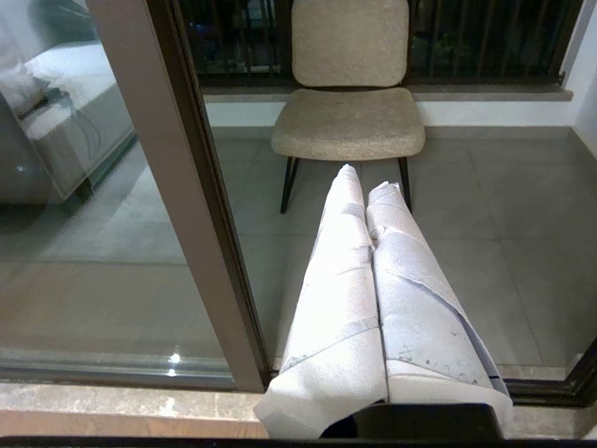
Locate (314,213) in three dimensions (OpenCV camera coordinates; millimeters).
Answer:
(80, -45, 1840)

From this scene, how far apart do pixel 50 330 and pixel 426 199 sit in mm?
1494

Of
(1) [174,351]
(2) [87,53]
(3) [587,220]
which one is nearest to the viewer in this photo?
(2) [87,53]

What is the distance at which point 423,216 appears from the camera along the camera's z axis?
1733 millimetres

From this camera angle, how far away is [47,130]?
69.8 centimetres

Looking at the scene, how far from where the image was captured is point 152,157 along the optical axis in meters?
0.67

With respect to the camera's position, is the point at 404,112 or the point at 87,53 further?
the point at 404,112

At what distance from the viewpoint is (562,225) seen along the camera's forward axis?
161.6cm

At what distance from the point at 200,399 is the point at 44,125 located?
0.86m

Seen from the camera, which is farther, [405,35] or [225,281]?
[405,35]

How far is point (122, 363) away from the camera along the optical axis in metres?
1.24

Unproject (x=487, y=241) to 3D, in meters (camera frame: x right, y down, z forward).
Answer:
(0.779, 0.075, 1.609)

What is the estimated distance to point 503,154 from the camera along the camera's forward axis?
1994 millimetres

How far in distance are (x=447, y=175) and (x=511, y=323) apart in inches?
32.80

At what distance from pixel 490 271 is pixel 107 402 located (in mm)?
1375

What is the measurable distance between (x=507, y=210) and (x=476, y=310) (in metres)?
0.58

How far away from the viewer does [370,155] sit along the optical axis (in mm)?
1548

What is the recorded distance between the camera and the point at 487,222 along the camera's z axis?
168.3cm

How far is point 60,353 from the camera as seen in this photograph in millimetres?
1241

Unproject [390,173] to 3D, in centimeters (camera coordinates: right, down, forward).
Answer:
(46.0, -24.8, 199.1)

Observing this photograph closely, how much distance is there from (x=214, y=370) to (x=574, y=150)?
198.3 centimetres

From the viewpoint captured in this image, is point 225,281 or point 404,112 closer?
point 225,281

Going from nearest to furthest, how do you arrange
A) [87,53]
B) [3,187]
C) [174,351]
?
[87,53]
[3,187]
[174,351]
